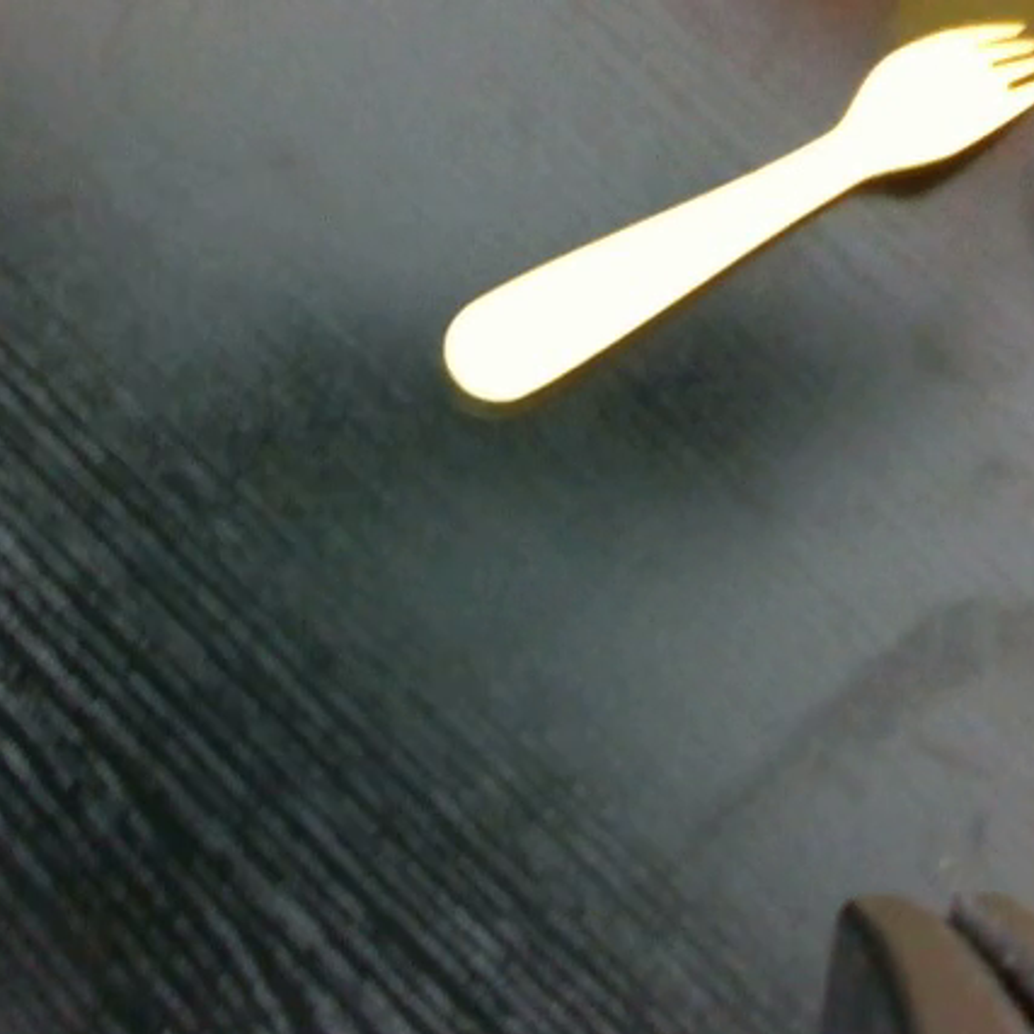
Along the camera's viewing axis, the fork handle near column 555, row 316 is 32cm out.
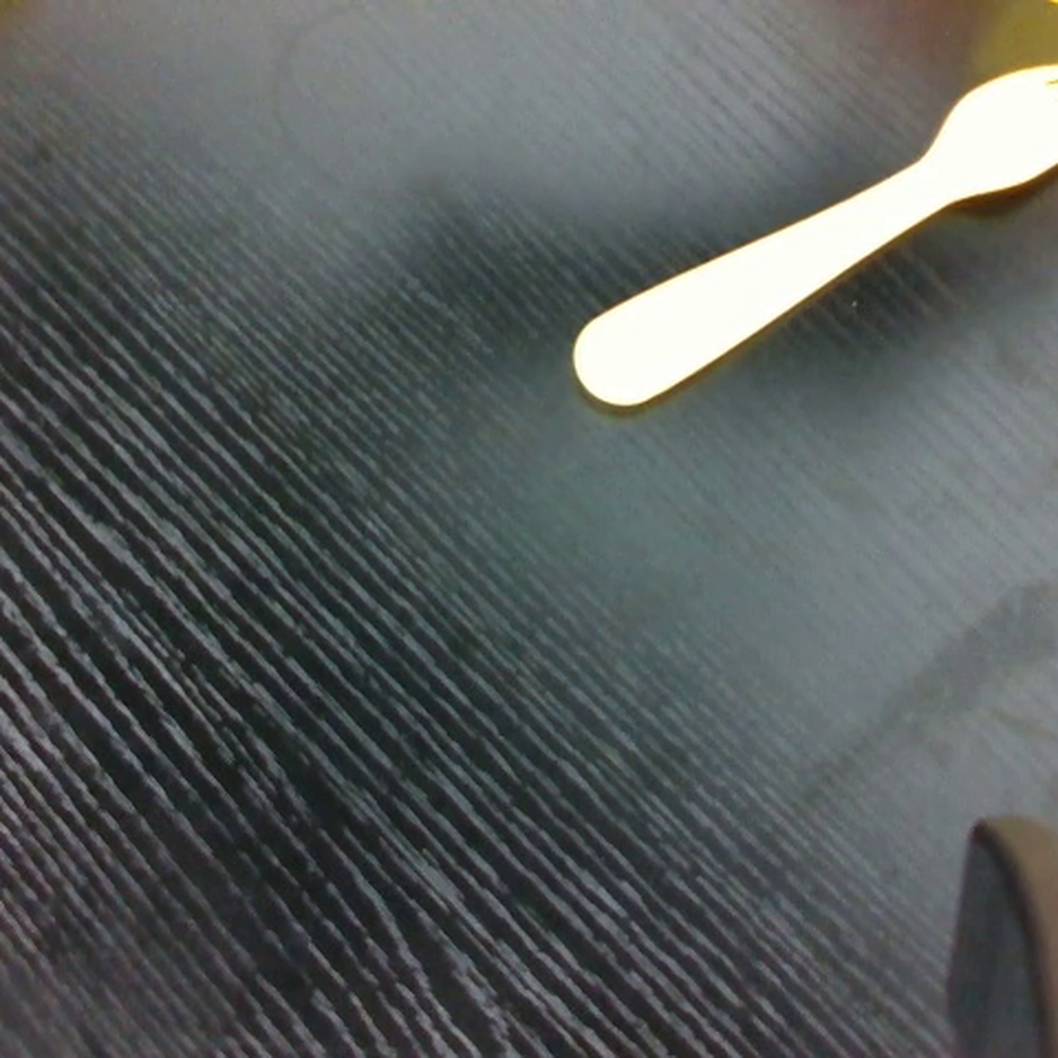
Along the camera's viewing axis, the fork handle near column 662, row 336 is 32cm out.
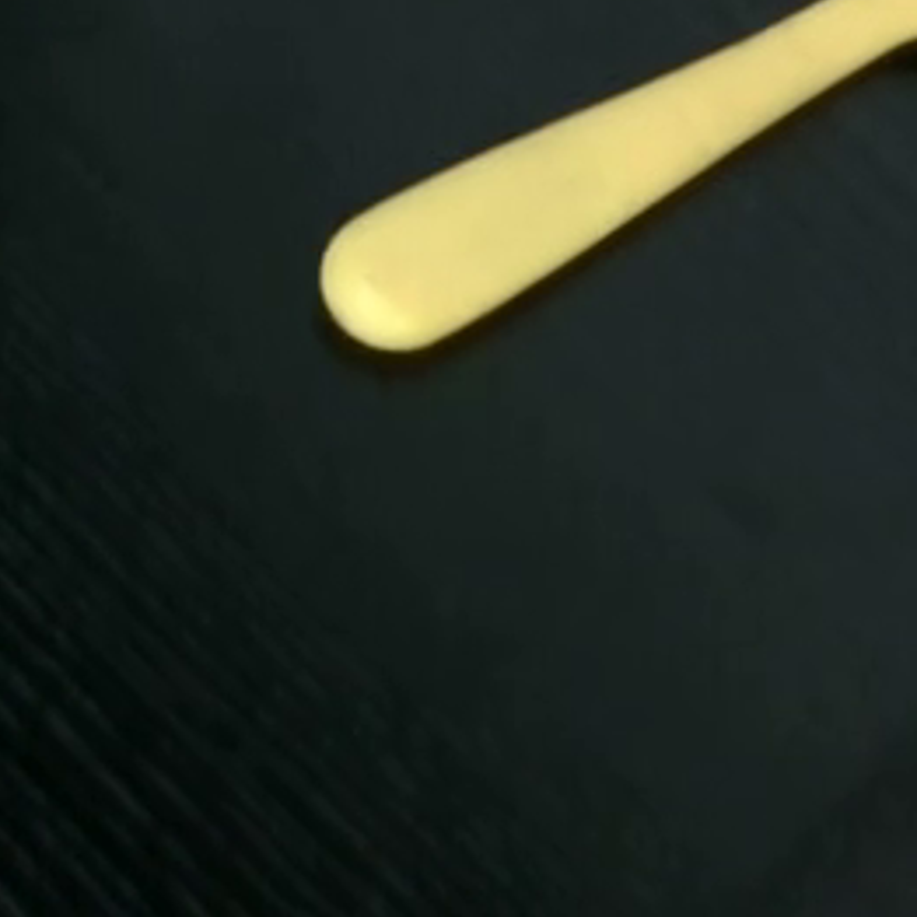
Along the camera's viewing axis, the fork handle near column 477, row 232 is 33cm out.
